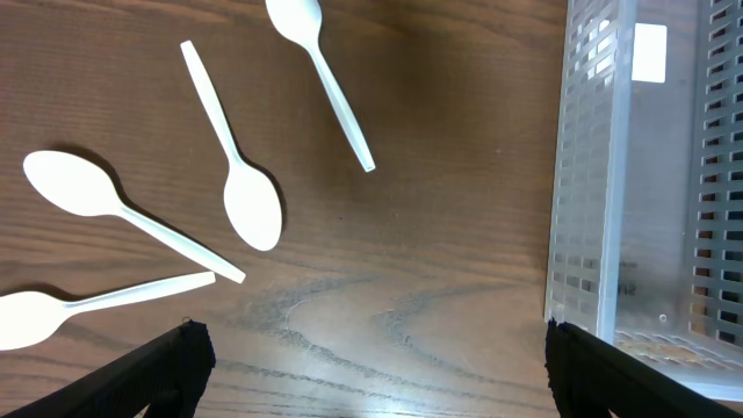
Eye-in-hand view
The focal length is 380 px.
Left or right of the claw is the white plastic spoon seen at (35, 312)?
Left
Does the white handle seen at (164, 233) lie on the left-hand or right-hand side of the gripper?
Left
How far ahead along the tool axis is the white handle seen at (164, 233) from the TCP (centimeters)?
16.9 centimetres
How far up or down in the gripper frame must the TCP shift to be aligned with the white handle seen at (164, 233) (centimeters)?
Down: 6.5 centimetres
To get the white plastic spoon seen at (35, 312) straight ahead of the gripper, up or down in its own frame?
Down
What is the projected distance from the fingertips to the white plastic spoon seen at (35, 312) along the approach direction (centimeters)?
13.8 centimetres
